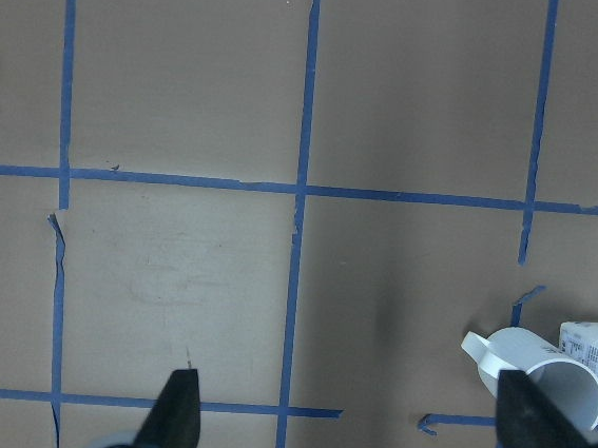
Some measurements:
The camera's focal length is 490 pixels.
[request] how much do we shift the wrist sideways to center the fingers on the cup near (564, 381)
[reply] Right 23.8 centimetres.
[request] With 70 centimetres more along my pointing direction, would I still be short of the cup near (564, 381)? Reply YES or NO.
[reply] NO.
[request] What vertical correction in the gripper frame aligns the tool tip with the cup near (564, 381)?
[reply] Down 14.9 centimetres.
